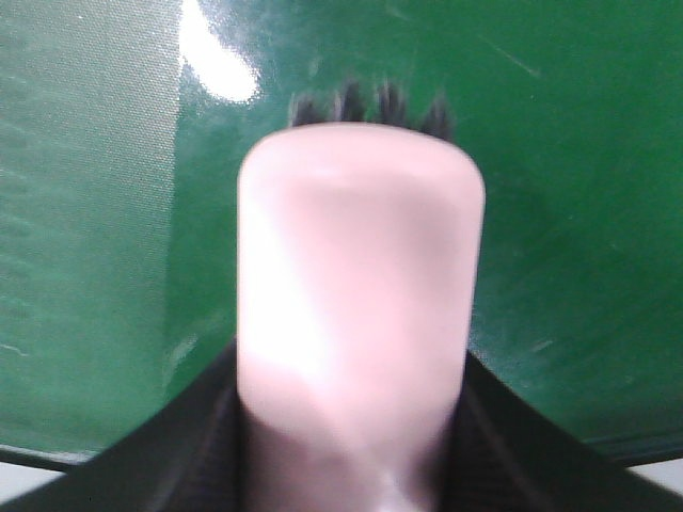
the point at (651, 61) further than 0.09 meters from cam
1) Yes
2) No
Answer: 1)
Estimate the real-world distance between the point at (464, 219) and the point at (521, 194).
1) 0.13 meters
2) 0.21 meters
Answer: 1)
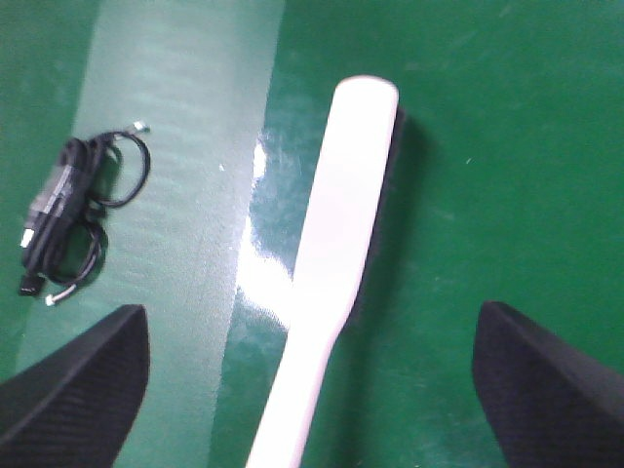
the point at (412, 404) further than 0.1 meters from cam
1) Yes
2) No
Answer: 1)
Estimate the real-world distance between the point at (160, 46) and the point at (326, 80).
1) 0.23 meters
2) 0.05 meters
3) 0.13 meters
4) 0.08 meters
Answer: 3)
